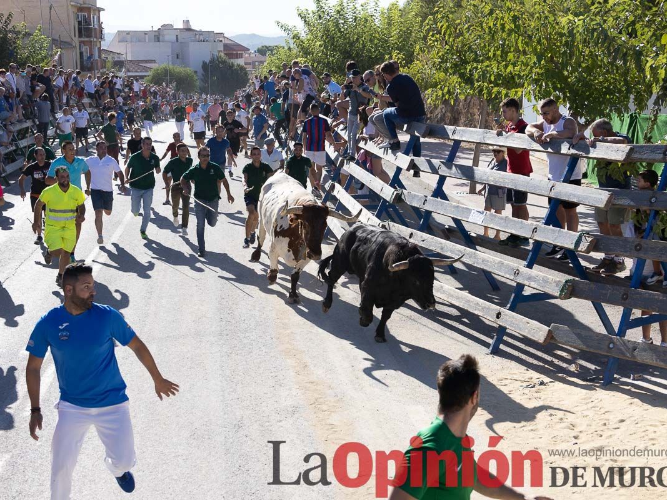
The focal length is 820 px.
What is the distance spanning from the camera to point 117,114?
37472mm

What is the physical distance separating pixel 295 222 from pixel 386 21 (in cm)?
2609

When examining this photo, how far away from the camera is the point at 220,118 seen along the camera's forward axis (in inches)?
1155

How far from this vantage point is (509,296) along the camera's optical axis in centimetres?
1299

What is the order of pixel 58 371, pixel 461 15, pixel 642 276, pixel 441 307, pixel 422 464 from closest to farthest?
pixel 422 464 < pixel 58 371 < pixel 642 276 < pixel 441 307 < pixel 461 15

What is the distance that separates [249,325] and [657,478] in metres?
5.90

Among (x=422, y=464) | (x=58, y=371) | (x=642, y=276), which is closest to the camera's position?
(x=422, y=464)

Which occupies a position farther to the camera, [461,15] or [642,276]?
[461,15]

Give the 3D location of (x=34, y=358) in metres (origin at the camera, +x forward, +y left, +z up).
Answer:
(5.95, 2.16, -0.78)

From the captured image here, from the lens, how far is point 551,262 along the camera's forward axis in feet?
37.3

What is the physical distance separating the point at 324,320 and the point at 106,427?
596cm

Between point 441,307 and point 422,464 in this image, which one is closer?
point 422,464

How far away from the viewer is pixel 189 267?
14.6 meters

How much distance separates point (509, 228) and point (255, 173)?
6395 millimetres

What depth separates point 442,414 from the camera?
4.25 m

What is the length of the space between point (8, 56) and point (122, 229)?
89.8 feet

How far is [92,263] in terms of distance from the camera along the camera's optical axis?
1447cm

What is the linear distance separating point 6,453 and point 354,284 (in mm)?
7608

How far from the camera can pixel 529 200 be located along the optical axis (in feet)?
74.1

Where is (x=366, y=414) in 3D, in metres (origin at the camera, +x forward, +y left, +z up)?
(8.40, -0.34, -1.67)

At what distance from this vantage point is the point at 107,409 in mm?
6040

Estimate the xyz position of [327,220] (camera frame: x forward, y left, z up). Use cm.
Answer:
(1625, 11, 57)

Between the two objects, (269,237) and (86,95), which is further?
(86,95)
